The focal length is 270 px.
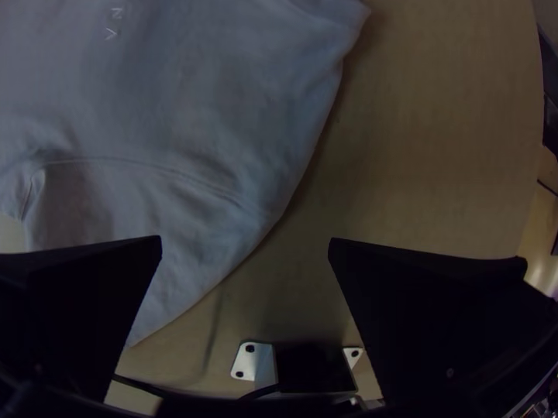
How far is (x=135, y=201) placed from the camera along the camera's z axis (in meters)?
0.158

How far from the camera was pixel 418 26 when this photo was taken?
0.148 metres

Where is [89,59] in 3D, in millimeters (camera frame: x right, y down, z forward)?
(-126, -98, 124)

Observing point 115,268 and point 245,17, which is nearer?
point 115,268

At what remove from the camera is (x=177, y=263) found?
0.570ft

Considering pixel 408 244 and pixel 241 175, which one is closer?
pixel 241 175

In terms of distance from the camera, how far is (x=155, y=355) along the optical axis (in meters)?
0.202

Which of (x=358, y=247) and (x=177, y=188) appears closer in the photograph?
(x=358, y=247)

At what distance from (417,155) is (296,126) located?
9.6 centimetres

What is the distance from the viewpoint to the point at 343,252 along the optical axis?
98 millimetres

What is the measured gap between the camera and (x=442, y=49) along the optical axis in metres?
0.155

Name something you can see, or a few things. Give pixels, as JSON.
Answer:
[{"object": "sleeve", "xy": [162, 270]}]

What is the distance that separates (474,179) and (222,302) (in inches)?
9.27

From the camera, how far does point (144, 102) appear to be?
140 mm

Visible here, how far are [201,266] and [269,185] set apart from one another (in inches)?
2.90

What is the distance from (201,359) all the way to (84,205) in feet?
0.544

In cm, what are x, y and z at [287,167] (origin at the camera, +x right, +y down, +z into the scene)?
(0.6, -2.5, 16.2)

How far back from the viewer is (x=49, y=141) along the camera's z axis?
13.5cm
